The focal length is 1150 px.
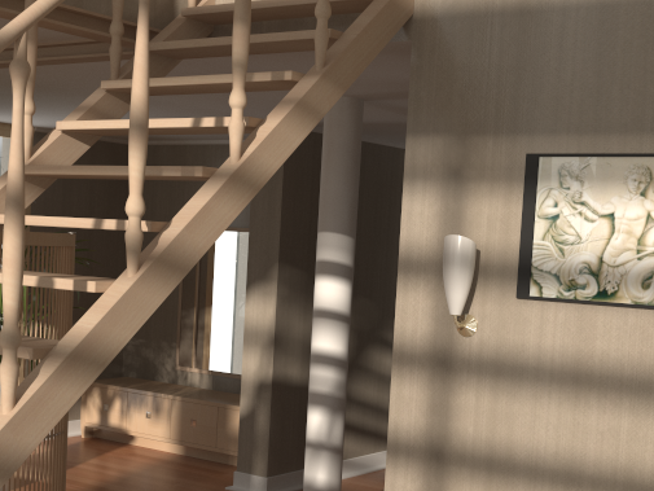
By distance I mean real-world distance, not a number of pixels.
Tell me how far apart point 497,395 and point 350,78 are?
1.20m

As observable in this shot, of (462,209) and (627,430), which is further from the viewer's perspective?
(462,209)

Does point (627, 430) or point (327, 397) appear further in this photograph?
point (327, 397)

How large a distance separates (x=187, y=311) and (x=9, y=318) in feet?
21.0

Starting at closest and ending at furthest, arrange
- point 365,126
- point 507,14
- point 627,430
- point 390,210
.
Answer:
point 627,430 → point 507,14 → point 365,126 → point 390,210

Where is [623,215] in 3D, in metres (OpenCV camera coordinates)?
(0.95, -0.09, 3.75)

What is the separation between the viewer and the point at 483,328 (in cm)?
403

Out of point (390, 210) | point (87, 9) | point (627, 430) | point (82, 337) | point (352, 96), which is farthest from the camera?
point (390, 210)

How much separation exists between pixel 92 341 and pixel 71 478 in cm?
484

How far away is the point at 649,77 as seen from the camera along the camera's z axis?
374 cm

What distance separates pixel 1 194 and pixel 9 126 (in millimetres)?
4805

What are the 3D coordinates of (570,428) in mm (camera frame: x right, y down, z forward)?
(811, 610, 3839)

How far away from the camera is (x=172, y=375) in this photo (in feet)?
30.2

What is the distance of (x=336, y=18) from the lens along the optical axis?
441 centimetres

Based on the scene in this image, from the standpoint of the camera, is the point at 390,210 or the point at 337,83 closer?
the point at 337,83

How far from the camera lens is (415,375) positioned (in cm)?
417

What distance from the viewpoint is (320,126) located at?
24.6 feet

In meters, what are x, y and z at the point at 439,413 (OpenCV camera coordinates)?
(0.40, 0.60, 4.11)

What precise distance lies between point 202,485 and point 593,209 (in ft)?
14.6

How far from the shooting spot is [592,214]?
12.5ft

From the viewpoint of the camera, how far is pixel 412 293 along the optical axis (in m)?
4.19

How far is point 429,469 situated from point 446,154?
1.13 m

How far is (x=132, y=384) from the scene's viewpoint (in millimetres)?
8960
